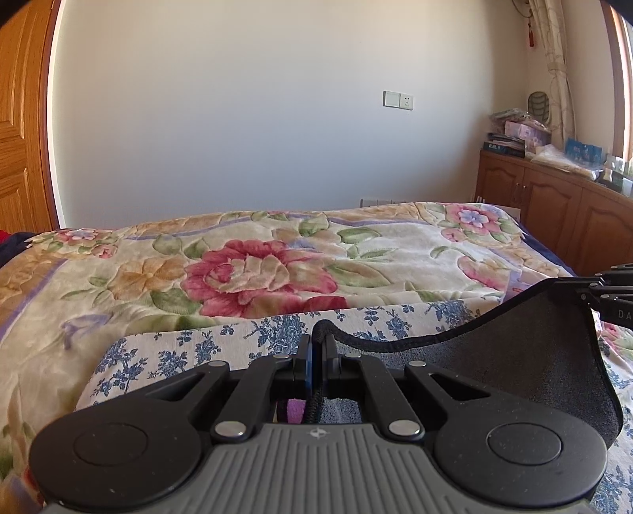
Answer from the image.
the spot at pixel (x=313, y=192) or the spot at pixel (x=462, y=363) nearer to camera It's the spot at pixel (x=462, y=363).
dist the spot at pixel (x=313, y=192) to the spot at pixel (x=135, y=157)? roughly 3.1 ft
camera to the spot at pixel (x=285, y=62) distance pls It's 3.7 ft away.
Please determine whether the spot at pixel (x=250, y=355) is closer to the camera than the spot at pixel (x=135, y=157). yes
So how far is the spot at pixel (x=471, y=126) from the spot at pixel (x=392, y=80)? The distance is about 1.8 ft.
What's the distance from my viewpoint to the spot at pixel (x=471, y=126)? The camera is 4.6 ft from the spot at pixel (x=471, y=126).
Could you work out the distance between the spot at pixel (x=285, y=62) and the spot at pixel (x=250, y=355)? 4.5 ft
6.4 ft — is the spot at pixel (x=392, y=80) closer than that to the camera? yes
